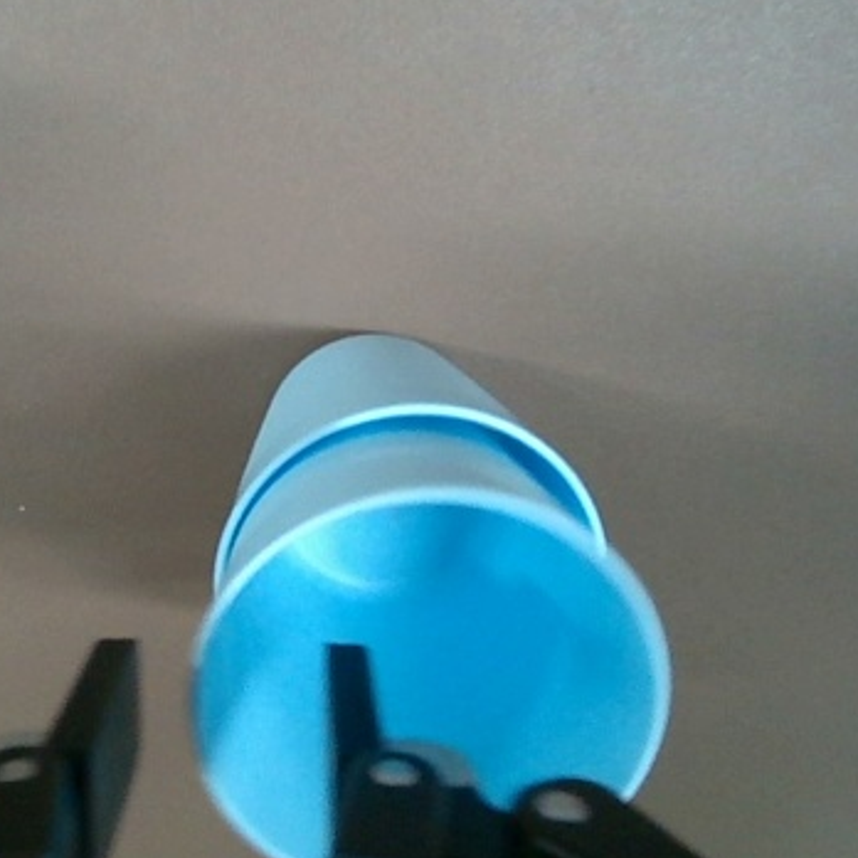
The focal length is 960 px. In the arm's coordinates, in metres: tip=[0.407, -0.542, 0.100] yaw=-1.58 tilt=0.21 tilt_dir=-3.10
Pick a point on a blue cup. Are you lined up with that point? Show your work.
Blue cup: at (417, 620)
Where the gripper would land: (228, 731)
Offset right in the image ≈ 0.042 m
Offset up in the image ≈ -0.019 m (as if seen from straight overhead; perspective puts the point's pixel above the landing spot)
Image right, in the arm's axes = (cos(yaw), sin(yaw)) = (cos(-1.58), sin(-1.58)) = (-0.009, -1.000)
Image up, in the arm's axes = (-sin(yaw), cos(yaw)) = (1.000, -0.009)
Move = offset right * image right + offset up * image up = 0.042 * (-0.009, -1.000) + (-0.019) * (1.000, -0.009) = (-0.019, -0.042) m
Goal = tip + move = (0.407, -0.542) + (-0.019, -0.042) = (0.388, -0.584) m
Length of the move = sqrt((-0.019)^2 + (-0.042)^2) = 0.046 m
Lined up (within 0.02 m)? 0.046 >= 0.02, so no
